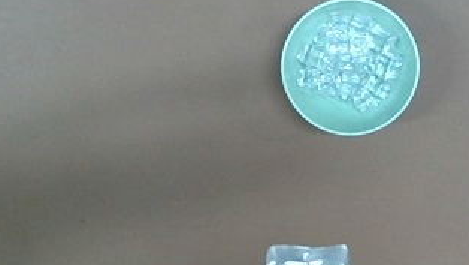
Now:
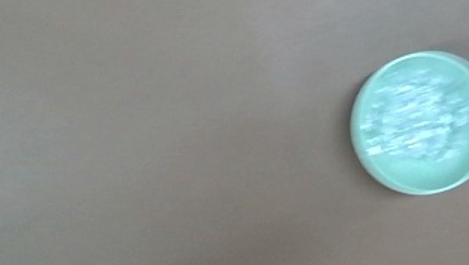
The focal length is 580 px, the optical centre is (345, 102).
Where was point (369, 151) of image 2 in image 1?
[296, 82]
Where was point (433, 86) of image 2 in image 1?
[370, 34]
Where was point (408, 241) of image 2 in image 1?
[316, 174]
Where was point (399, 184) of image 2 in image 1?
[316, 120]
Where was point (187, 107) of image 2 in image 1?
out of view
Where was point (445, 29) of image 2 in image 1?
out of view
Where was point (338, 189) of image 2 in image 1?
[261, 109]
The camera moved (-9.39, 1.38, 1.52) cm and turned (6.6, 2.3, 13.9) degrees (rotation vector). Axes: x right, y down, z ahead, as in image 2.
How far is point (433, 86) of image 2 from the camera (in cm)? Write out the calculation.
In image 1: (370, 34)
Lens distortion: small
Corrected for the turn = (370, 34) rotated by (-6.6, -2.3, -13.9) degrees = (338, 99)
Disparity in x = 338 - 433 = -95 px
Pixels from centre = 338 - 345 = -7 px
Depth = (focal length * move right - pixels from centre * move ahead) / disparity = (580 * (-9.39) - (-7) * 1.52) / (-95) = (-5446.2 - (-10.64)) / (-95) = -5435.56 / (-95) = 57.2 cm
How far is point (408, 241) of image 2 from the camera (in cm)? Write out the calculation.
In image 1: (316, 174)
Lens distortion: small
Corrected for the turn = (316, 174) rotated by (-6.6, -2.3, -13.9) degrees = (319, 251)
Disparity in x = 319 - 408 = -89 px
Pixels from centre = 319 - 345 = -26 px
Depth = (focal length * move right - pixels from centre * move ahead) / disparity = (580 * (-9.39) - (-26) * 1.52) / (-89) = (-5446.2 - (-39.52)) / (-89) = -5406.68 / (-89) = 60.7 cm
